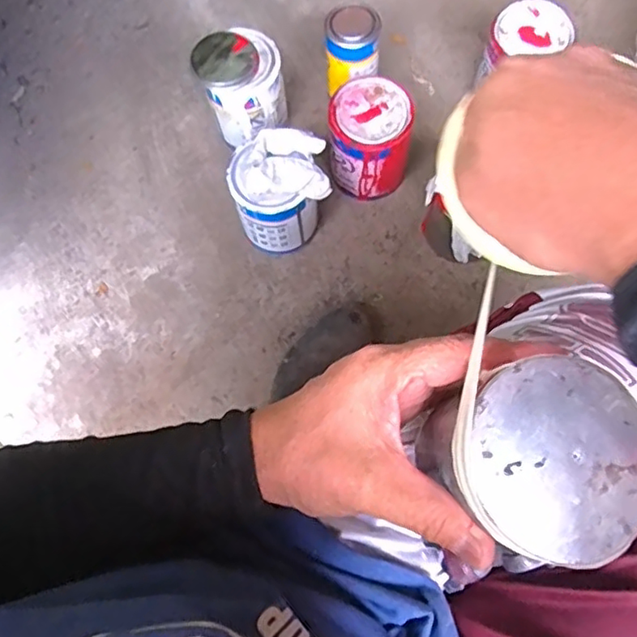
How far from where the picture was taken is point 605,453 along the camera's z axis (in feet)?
0.760

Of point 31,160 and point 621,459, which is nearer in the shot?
point 621,459

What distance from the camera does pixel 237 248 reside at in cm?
82.7

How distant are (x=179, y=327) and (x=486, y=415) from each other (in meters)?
0.615

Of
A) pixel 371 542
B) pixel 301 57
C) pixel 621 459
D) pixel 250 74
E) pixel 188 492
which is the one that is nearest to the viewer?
pixel 621 459

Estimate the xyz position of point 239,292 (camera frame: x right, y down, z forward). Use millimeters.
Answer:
(-108, -36, 805)

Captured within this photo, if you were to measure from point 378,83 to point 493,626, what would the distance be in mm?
634

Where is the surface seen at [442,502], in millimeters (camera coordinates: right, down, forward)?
(53, 79, 255)

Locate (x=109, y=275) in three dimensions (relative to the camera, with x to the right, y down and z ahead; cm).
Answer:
(-29.0, -5.9, 82.0)

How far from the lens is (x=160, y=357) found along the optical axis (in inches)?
30.94

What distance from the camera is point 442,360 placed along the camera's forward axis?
0.267 meters

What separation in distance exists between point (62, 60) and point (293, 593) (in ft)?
3.025

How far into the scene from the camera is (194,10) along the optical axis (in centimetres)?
97.9

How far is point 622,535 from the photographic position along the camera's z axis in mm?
229

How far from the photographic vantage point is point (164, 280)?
2.671 ft

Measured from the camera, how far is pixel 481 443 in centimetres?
23.1

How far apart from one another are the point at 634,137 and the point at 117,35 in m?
0.986

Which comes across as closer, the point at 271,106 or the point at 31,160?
the point at 271,106

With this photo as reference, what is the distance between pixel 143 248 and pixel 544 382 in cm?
69.5

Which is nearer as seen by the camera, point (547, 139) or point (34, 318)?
point (547, 139)

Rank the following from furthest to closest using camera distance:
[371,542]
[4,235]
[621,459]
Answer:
[4,235] → [371,542] → [621,459]

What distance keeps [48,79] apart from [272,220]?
50.0 centimetres

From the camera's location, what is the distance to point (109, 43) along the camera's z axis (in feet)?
3.134
